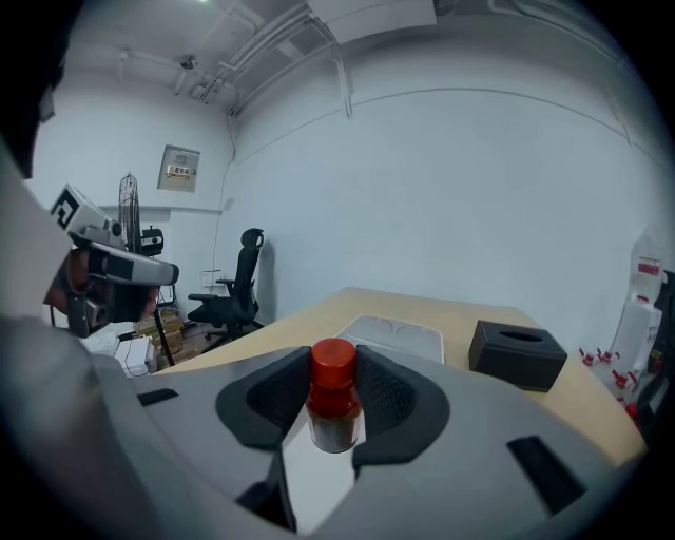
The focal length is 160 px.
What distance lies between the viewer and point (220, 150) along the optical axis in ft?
5.093

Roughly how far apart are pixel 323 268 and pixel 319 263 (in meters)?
0.054

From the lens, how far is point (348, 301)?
76.0cm

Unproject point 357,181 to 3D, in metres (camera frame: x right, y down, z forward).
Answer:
(0.133, -0.562, 0.976)

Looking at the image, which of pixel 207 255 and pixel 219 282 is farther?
pixel 207 255

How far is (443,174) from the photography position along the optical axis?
719 mm

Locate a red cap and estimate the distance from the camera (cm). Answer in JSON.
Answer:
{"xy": [333, 363], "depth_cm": 9.1}

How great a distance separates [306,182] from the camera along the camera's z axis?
1179 millimetres

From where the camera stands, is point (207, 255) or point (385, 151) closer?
point (385, 151)

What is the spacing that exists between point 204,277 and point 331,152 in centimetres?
203.6

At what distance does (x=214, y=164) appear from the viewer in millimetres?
1541

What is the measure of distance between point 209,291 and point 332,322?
2.057 metres

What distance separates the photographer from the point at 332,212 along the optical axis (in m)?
1.094

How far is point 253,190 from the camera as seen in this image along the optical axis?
1537 millimetres

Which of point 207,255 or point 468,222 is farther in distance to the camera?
point 207,255

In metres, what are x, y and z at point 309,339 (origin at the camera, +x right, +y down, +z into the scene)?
(-0.078, 0.206, 0.428)

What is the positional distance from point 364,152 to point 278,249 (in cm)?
105.9

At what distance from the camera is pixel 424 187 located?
0.783 m
